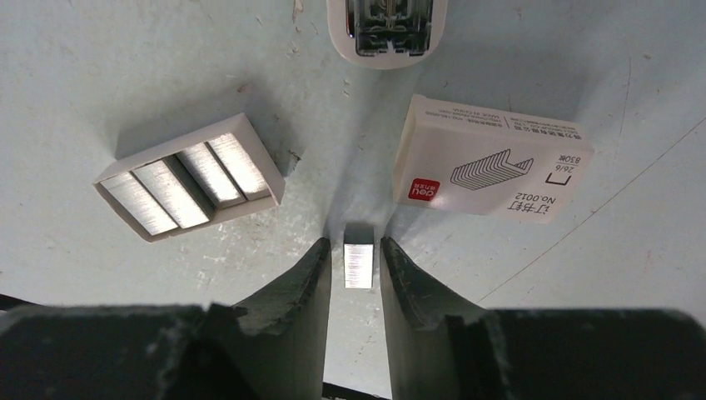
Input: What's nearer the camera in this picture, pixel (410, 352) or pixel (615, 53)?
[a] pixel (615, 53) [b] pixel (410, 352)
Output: b
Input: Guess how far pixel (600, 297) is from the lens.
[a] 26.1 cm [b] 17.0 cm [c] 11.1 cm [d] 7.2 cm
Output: b
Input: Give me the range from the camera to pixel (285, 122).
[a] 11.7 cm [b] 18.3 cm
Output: a
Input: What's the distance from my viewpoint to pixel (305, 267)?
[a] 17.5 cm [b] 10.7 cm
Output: b
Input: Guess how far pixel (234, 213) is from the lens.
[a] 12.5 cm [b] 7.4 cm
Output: a
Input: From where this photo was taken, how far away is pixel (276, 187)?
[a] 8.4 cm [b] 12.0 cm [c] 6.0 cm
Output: b
